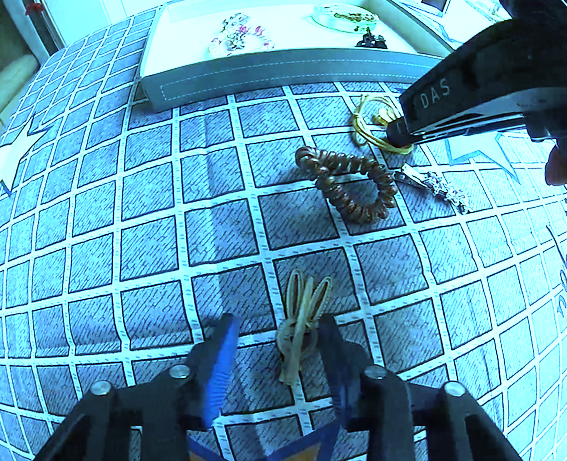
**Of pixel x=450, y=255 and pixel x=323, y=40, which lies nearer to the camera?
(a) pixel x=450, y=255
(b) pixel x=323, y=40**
(a)

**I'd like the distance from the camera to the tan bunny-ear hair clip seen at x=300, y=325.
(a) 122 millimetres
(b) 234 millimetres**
(a)

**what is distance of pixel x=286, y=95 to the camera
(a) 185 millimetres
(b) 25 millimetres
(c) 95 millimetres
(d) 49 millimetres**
(a)

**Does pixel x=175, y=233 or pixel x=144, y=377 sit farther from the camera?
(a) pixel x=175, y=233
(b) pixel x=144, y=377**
(a)

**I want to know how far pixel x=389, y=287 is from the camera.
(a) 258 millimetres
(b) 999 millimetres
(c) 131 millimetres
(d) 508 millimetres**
(c)

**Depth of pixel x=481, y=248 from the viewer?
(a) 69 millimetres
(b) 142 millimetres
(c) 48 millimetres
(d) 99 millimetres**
(b)

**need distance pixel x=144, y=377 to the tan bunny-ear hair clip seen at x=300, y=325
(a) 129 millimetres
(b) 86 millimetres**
(b)

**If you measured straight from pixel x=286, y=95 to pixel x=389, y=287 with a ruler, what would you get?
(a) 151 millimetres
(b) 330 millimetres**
(a)

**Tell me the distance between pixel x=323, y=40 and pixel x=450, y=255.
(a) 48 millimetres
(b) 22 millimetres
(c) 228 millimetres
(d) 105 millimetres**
(c)

